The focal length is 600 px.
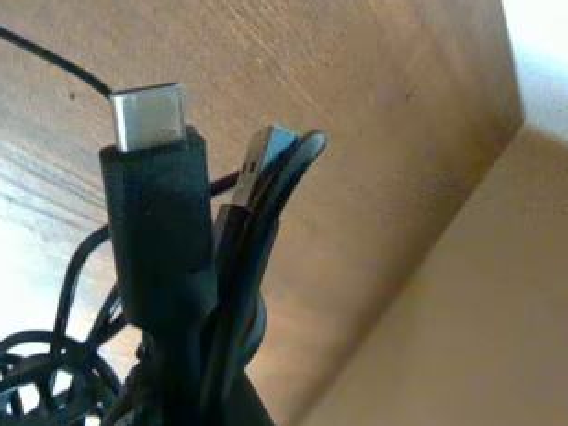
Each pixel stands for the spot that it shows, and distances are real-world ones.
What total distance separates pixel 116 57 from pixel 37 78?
0.052 meters

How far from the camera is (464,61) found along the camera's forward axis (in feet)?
2.348

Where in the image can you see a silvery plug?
(149, 122)

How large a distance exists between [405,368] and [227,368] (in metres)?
0.949

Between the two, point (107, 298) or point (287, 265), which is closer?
point (107, 298)

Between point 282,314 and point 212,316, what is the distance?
651 millimetres

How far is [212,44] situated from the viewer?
39.9 centimetres

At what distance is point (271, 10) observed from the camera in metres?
0.425

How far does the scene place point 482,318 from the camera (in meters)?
0.961

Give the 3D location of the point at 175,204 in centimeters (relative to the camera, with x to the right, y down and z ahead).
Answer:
(-1.4, -0.1, 7.4)

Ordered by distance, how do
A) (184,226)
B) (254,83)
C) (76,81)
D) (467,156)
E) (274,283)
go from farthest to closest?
(467,156), (274,283), (254,83), (76,81), (184,226)

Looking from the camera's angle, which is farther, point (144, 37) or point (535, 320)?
point (535, 320)

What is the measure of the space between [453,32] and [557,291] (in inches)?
18.45

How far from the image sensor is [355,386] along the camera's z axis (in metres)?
0.999

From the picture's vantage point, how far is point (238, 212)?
8.6 centimetres

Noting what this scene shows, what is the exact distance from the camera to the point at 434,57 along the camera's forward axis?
65.5cm

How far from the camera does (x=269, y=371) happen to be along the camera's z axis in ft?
2.595

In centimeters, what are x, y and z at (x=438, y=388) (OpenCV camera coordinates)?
(22.8, 26.4, 95.7)
